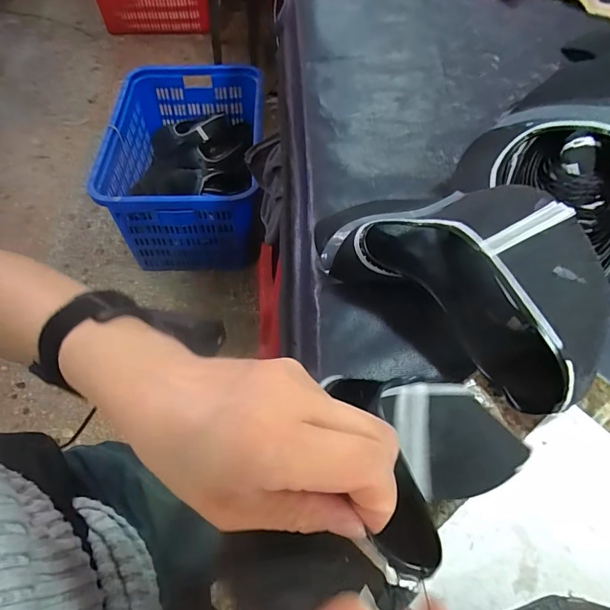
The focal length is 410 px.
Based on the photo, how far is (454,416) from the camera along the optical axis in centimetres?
24.9

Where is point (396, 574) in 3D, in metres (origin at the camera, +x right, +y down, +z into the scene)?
(0.032, 0.100, 0.152)

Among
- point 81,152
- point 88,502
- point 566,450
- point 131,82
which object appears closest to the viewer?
point 566,450

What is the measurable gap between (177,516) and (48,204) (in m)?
1.42

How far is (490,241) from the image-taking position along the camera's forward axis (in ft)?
1.16

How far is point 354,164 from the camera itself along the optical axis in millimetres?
510

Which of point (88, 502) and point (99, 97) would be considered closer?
point (88, 502)

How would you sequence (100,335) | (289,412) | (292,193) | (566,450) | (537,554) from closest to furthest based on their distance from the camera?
(289,412) → (100,335) → (537,554) → (566,450) → (292,193)

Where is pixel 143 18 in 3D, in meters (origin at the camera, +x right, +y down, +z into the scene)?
(-0.806, -1.385, 1.939)

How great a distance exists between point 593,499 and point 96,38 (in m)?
2.51

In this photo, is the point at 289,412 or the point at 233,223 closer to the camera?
the point at 289,412

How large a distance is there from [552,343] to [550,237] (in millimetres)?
86

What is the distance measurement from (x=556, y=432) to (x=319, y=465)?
260 mm

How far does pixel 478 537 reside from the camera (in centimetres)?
28.2

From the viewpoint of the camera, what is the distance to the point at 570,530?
0.29m

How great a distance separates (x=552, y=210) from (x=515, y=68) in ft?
1.36

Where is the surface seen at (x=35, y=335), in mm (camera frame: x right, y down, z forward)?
(-177, 21, 244)

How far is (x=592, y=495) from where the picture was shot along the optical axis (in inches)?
12.00

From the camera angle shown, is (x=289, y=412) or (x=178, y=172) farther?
(x=178, y=172)

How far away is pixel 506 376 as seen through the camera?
13.45 inches

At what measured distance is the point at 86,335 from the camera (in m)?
0.19

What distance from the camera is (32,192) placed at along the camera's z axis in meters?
1.44

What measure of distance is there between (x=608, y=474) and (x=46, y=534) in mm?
396
